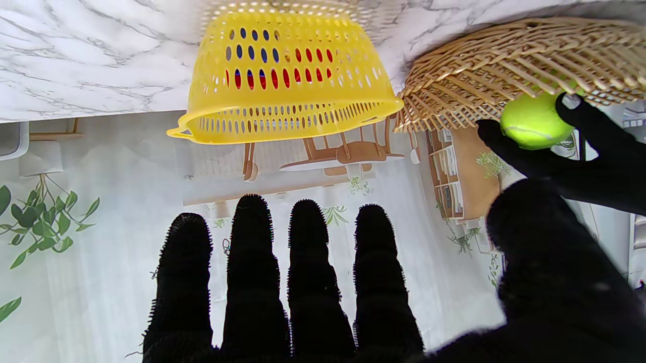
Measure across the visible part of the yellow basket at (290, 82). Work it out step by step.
Physical size ≈ 12.7 cm
Edge pixels: (192, 81), (382, 66)
Size in the image = √((382 − 192)² + (81 − 66)²) = 191 px
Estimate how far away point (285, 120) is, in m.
0.31
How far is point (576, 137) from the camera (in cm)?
116.3
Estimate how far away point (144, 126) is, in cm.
60.1
